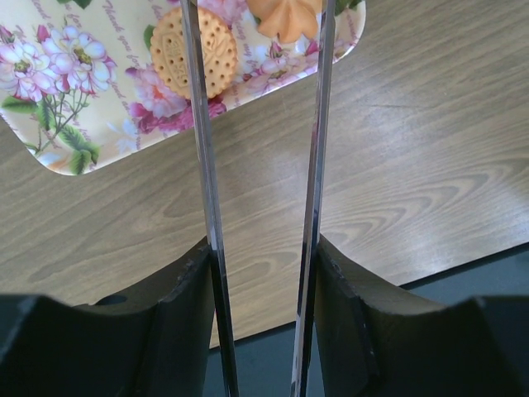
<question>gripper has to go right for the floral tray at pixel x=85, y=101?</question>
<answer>no</answer>
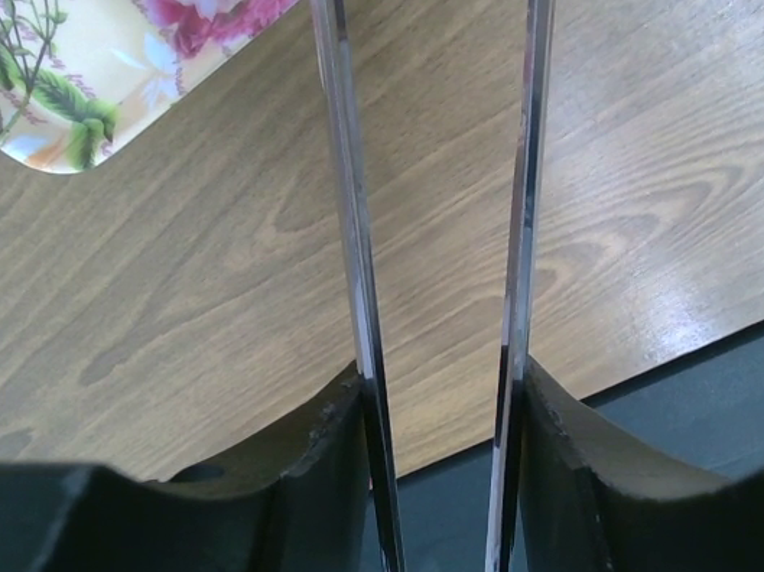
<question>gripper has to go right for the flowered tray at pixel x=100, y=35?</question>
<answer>no</answer>
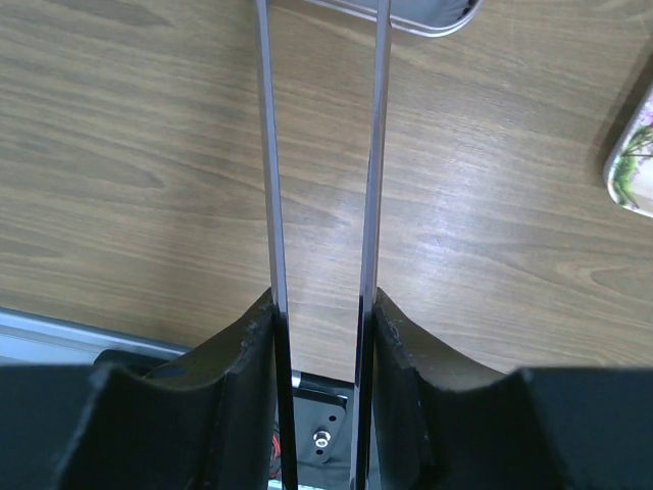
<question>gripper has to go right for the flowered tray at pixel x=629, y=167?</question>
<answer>yes</answer>
